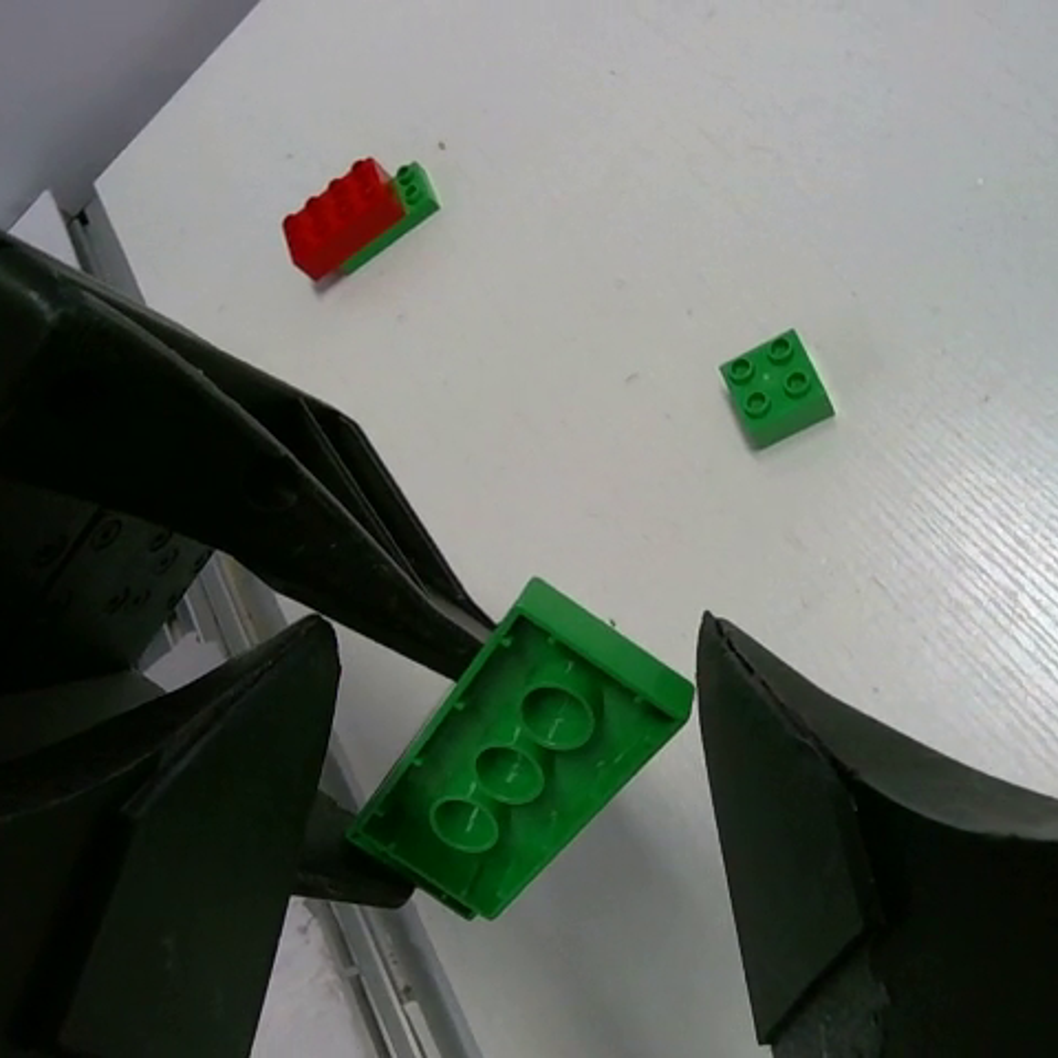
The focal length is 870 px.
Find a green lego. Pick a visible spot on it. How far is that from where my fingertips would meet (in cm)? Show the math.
Where the fingertips would meet: pixel (515, 638), depth ≈ 14.9 cm
Green lego: pixel (558, 710), depth ≈ 14.3 cm
Ahead = object depth − fingertip depth = 14.3 − 14.9 = -0.6 cm
Right of the fingertips ≈ 0.7 cm
Down from the fingertips ≈ 1.1 cm
Distance = √(ahead² + right² + down²) = √((-0.6)² + 0.7² + 1.1²) = 1.4 cm
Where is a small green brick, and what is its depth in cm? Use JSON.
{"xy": [411, 181], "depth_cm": 46.2}
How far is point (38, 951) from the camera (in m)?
0.065
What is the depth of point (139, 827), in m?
0.080
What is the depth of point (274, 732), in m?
0.117
